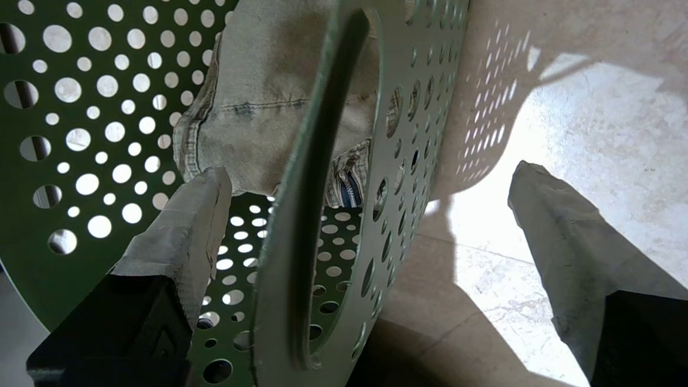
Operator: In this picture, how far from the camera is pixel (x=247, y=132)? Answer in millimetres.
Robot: Approx. 343 millimetres.
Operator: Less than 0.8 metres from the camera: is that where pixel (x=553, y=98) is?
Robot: Yes.
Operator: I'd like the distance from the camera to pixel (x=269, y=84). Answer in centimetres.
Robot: Approx. 34.0 centimetres.
